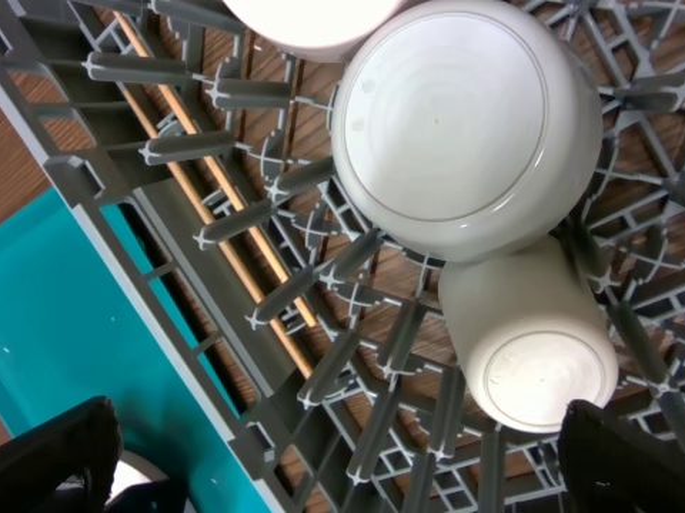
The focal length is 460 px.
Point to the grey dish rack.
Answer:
(141, 242)

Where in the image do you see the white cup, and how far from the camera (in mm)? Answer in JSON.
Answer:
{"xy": [534, 356], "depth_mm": 175}

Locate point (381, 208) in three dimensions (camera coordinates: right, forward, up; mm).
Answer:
(16, 188, 19)

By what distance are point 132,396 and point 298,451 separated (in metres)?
0.212

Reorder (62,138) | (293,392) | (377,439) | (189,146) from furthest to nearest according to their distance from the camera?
(62,138)
(293,392)
(377,439)
(189,146)

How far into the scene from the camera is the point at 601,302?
0.261 meters

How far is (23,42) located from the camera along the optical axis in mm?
270

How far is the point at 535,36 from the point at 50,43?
11.39 inches

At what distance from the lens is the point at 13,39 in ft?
0.872

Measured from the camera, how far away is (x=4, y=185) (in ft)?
1.346

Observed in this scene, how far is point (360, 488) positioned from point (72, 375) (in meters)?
0.306

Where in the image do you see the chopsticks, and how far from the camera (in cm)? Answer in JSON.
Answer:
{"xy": [224, 183], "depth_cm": 29.7}

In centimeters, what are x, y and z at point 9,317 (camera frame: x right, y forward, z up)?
(-33.5, 45.8, -6.1)

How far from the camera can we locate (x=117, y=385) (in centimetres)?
43.4

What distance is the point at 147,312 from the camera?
0.259 metres

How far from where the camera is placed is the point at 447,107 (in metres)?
0.175

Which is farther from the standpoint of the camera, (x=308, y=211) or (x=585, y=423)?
(x=308, y=211)

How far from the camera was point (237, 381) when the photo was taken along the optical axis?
1.260 ft

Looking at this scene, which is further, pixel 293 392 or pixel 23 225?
pixel 23 225

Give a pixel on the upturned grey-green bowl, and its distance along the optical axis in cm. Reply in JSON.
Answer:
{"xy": [463, 123], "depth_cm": 17.1}

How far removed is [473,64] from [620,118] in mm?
110
